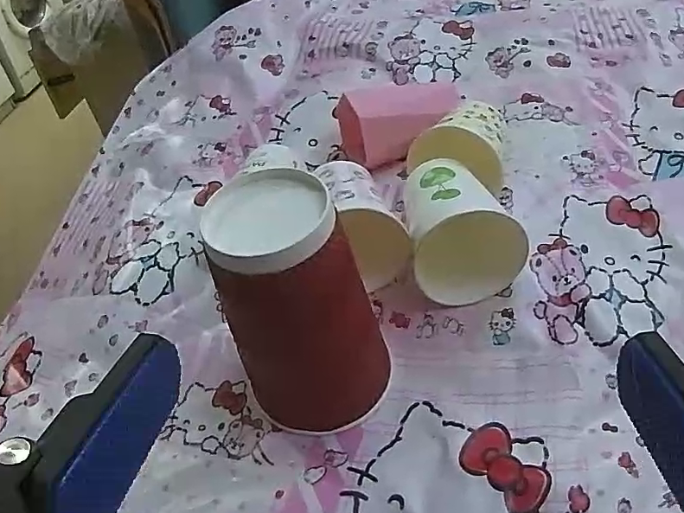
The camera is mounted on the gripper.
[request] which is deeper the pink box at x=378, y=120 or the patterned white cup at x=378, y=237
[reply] the pink box
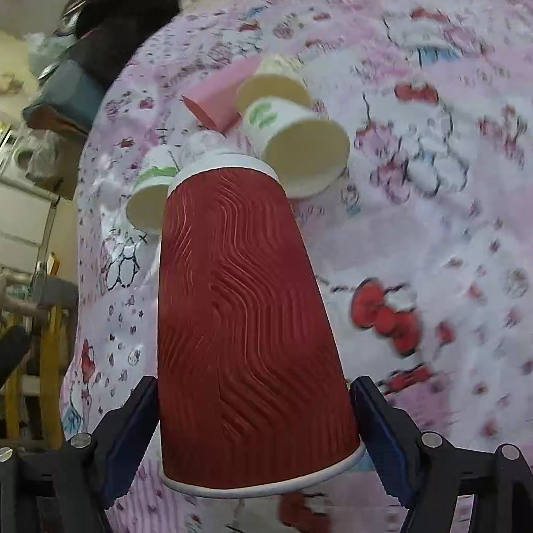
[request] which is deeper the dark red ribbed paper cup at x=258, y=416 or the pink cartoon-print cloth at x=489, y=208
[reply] the pink cartoon-print cloth
